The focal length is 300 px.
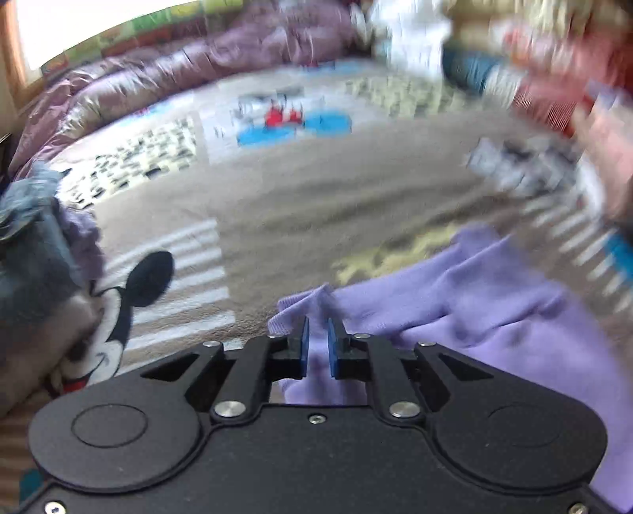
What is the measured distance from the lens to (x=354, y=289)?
205 mm

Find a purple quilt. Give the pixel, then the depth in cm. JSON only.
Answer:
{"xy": [178, 75], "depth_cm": 83.2}

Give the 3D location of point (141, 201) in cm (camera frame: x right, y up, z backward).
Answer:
(-23.2, 7.1, -33.3)

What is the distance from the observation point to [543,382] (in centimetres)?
11.8

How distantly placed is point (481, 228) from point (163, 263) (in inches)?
10.77

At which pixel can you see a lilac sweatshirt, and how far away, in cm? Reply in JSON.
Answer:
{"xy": [475, 308], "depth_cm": 16.4}

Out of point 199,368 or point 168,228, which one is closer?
point 199,368

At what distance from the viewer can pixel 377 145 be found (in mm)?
375

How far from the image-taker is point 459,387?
0.06 m

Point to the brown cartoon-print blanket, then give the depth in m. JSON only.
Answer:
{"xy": [297, 206], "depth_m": 0.284}

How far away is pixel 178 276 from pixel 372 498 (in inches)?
9.16

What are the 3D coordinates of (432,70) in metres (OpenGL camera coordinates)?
(0.296, 0.481, -0.616)

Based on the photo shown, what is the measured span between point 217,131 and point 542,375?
55.5 cm

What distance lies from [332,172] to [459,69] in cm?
55.6

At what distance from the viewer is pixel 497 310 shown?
158mm

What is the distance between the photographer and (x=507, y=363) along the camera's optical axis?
0.431 feet

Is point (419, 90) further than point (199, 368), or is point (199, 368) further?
point (419, 90)

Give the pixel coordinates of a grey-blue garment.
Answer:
[36,257]

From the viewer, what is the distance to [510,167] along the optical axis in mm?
326

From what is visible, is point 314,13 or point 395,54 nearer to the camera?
point 395,54

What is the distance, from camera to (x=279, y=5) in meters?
0.94
